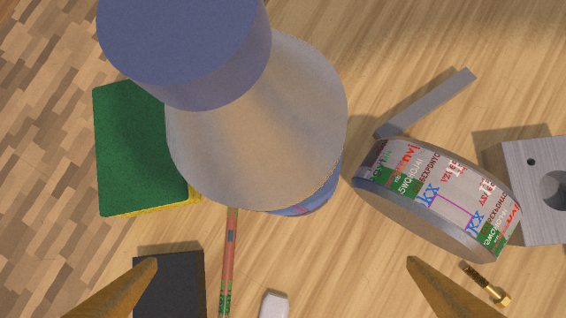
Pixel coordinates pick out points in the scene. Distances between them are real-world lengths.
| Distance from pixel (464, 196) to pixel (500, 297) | 4.2 inches |
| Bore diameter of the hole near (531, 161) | 0.2 inches |
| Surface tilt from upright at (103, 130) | 90° |
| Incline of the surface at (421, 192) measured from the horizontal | 16° |
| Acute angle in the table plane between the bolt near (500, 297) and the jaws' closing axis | 45° |
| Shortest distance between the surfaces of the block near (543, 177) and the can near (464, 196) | 0.5 inches |
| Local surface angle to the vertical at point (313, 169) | 27° |
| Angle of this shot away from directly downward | 14° |
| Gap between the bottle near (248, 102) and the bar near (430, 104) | 1.2 inches |
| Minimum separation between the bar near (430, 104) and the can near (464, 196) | 0.4 inches |
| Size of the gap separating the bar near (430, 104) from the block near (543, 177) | 1.6 inches |
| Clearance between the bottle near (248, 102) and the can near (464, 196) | 0.3 inches |
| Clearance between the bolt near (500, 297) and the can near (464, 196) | 0.7 inches |
